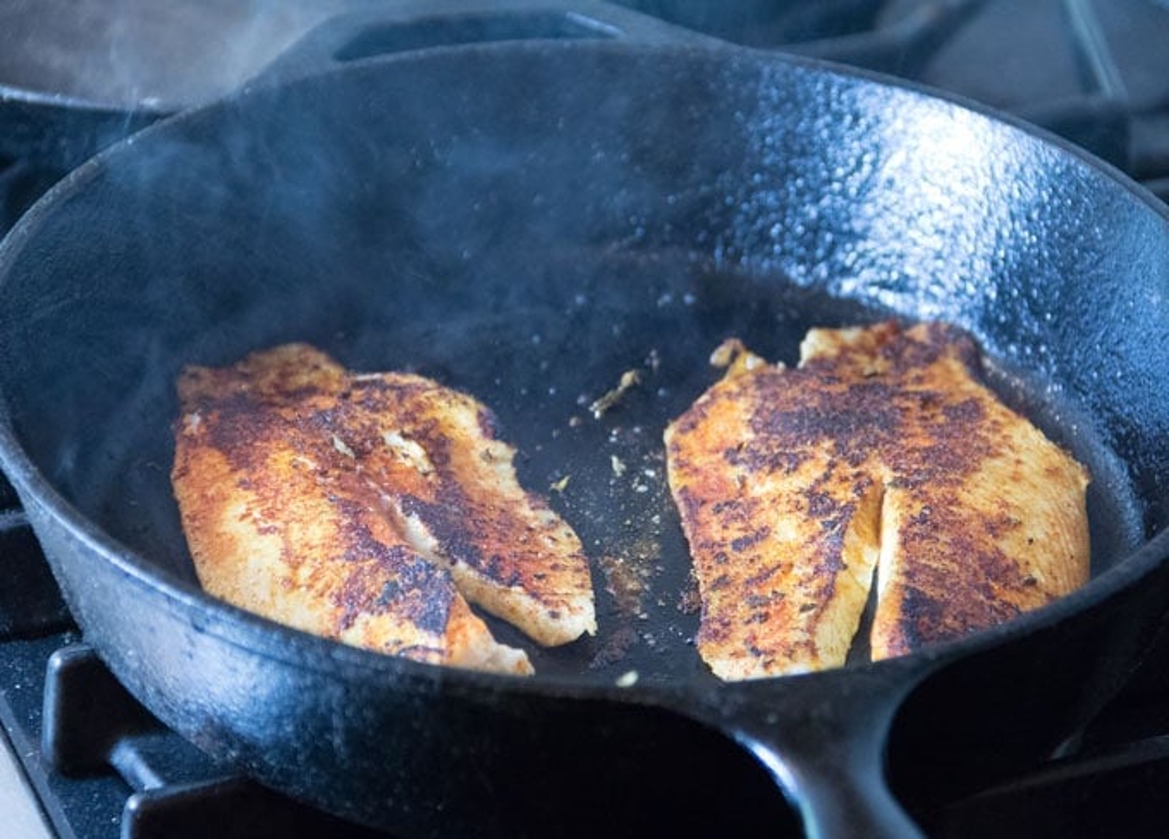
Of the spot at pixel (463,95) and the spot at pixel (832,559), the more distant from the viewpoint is the spot at pixel (463,95).
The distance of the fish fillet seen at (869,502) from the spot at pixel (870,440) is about 0.025 metres.
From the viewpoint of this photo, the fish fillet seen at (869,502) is 0.567 metres away.
